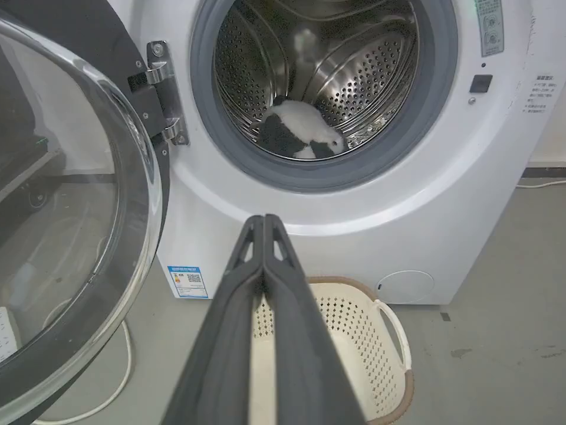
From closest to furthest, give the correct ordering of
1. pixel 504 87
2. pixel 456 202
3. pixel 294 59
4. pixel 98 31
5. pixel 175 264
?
pixel 98 31 < pixel 504 87 < pixel 456 202 < pixel 175 264 < pixel 294 59

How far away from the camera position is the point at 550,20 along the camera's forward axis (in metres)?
0.304

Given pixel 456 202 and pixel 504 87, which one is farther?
pixel 456 202

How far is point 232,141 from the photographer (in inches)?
16.98

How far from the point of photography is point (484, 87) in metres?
0.367

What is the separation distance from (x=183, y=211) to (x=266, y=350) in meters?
0.311

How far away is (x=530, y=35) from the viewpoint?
0.314m

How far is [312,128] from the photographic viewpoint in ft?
2.047

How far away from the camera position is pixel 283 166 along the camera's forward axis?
1.603 feet

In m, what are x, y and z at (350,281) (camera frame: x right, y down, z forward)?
(0.121, 0.126, 0.532)

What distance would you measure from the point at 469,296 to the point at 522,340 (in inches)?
4.86

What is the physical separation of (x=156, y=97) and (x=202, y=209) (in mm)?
198

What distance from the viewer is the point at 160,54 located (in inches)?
13.79

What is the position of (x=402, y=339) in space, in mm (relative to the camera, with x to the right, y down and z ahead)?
(174, 186, 429)

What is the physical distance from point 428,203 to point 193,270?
1.491 ft

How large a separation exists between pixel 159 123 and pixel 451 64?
1.224 ft

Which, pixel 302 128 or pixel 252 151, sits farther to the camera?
pixel 302 128

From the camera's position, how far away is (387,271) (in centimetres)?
56.9

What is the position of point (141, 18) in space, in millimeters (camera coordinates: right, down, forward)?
(-173, -236, 328)

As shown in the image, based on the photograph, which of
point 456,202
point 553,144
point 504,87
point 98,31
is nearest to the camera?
point 98,31

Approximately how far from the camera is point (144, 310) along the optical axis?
0.672 metres

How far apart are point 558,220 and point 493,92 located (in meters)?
0.768

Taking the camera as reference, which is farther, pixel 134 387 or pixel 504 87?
pixel 134 387
